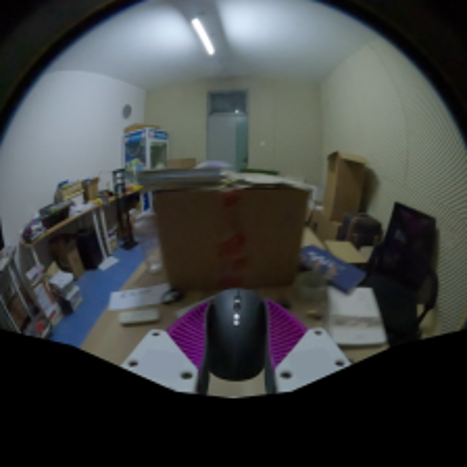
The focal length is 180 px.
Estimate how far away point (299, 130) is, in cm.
311.4
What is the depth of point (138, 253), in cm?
225.2
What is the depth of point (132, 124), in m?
2.933
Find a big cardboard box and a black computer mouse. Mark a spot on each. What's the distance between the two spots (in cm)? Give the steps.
Big cardboard box: pixel (240, 236), depth ≈ 47.3 cm
Black computer mouse: pixel (236, 317), depth ≈ 12.2 cm
Difference in the image plane ≈ 5.5 cm
Depth difference = 47.3 − 12.2 = 35.1 cm
Straight-line distance = √(difference in the image plane² + depth difference²) = √(5.5² + 35.1²) = 35.5 cm
